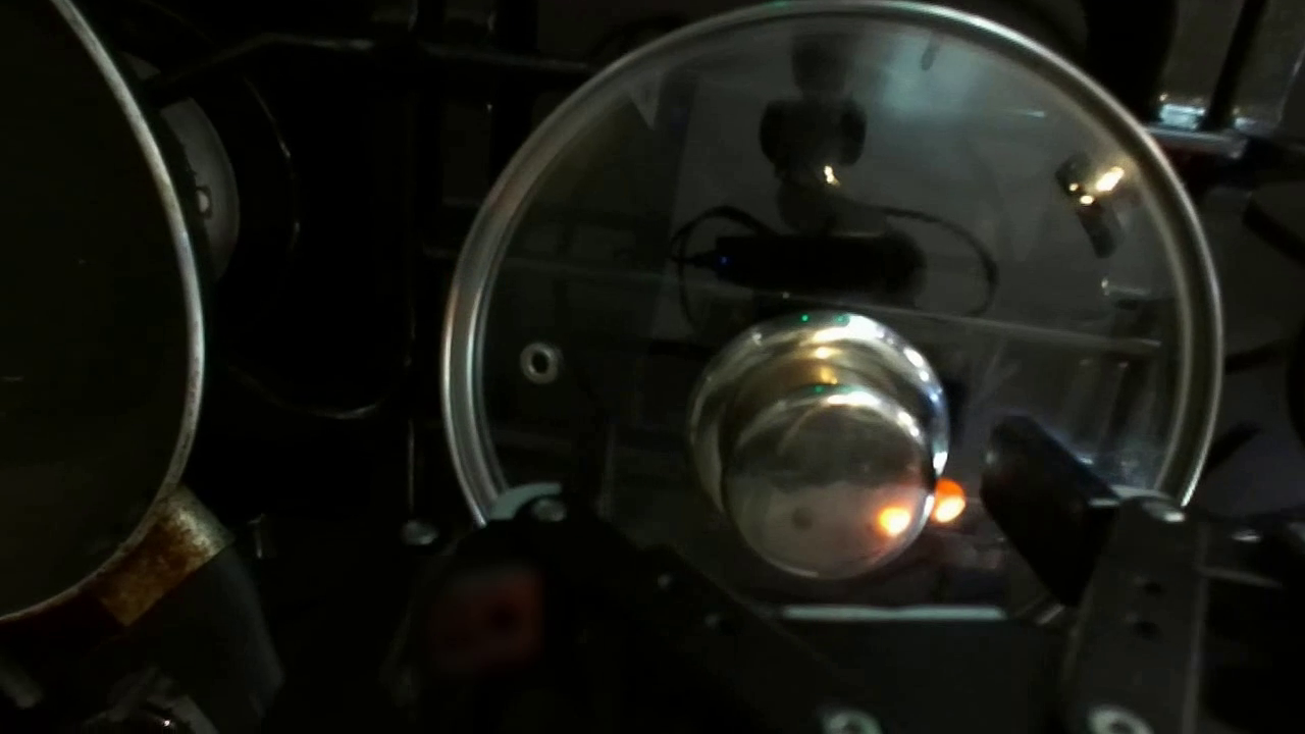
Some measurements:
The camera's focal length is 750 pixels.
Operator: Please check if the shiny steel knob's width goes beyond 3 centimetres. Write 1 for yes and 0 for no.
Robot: 1
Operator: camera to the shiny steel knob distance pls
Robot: roughly 15.5 centimetres
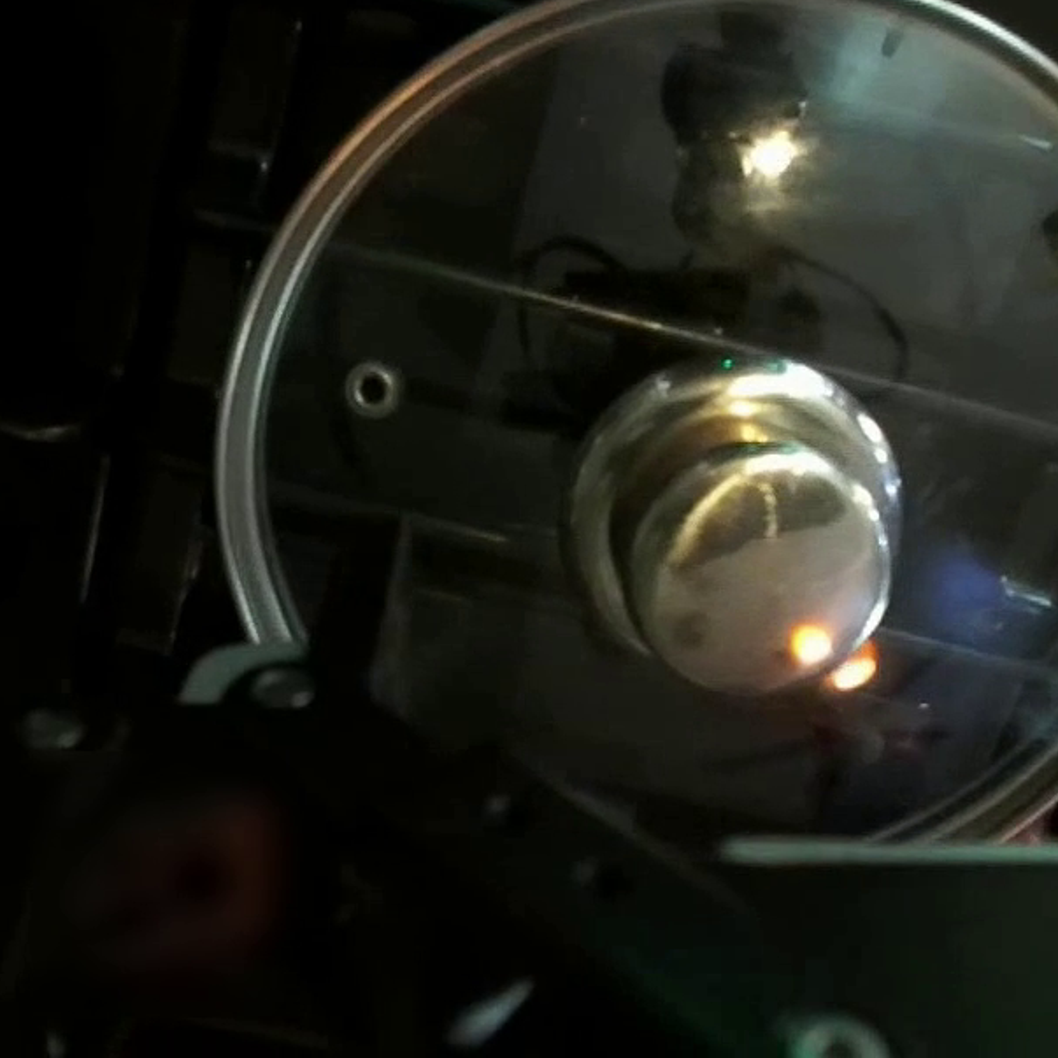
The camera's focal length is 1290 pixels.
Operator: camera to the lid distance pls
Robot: roughly 23.6 centimetres
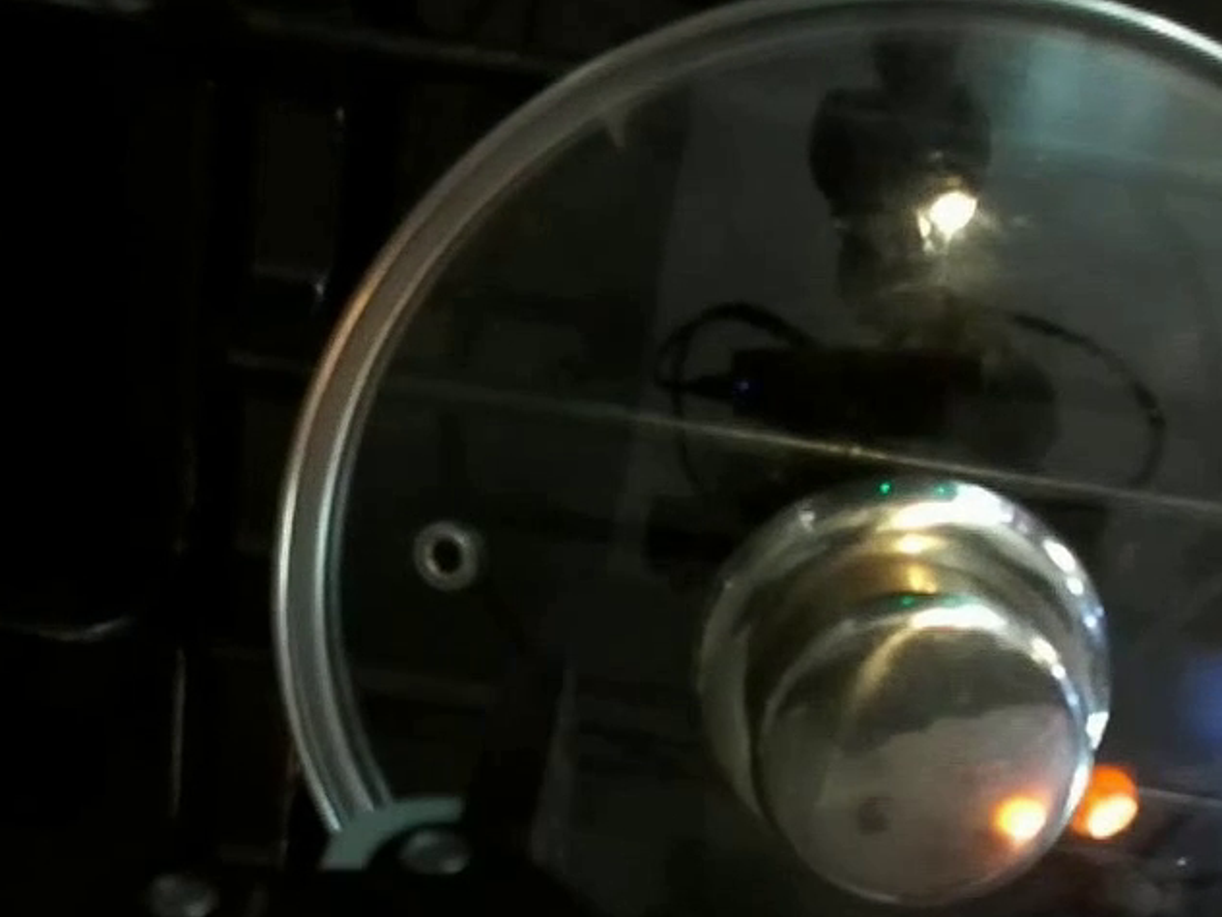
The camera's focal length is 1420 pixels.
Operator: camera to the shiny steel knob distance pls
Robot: roughly 17.6 centimetres
